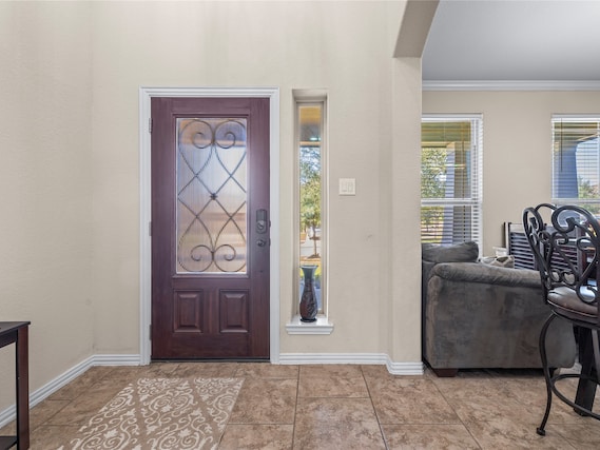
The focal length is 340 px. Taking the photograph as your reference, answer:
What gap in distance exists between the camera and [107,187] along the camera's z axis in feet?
8.55

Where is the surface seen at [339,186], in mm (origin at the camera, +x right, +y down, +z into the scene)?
(295, -292, 2567)

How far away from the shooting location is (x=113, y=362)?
8.52 ft

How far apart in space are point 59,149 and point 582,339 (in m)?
3.73

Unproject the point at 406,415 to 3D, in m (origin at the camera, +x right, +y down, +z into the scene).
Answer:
(0.58, 1.03, 1.84)

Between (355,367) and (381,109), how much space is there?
1.91 m

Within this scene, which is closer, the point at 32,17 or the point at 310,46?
the point at 32,17

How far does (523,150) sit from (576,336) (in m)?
2.69

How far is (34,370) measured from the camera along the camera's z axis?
2.08 metres

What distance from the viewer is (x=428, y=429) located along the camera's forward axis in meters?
1.71

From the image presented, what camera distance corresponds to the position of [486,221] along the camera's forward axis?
4380mm

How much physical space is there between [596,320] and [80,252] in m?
2.97

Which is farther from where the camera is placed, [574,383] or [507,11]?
[507,11]

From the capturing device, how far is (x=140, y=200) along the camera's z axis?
2603mm

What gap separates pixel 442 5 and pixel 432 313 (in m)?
2.55

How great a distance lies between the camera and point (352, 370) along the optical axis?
244 cm

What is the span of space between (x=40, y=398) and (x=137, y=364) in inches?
23.4

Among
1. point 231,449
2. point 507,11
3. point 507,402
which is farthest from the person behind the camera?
point 507,11

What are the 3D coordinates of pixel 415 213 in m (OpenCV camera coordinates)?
(0.81, -0.08, 2.38)

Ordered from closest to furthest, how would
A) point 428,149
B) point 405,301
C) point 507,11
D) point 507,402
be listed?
point 507,402, point 405,301, point 507,11, point 428,149

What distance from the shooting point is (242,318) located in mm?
2607

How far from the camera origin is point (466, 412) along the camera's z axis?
186 cm

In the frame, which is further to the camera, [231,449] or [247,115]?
[247,115]
